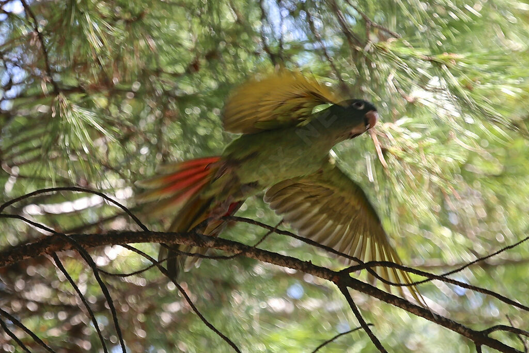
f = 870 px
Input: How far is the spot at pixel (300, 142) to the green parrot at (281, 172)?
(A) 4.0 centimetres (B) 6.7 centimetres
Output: A
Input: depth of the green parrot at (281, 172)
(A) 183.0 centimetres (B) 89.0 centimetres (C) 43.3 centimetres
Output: B
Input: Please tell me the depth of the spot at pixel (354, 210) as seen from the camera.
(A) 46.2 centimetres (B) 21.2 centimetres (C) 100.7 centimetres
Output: C
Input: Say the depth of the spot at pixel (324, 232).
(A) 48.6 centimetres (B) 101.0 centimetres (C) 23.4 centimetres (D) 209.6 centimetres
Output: B
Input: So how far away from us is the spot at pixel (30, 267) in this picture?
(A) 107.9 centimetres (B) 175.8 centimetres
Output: A
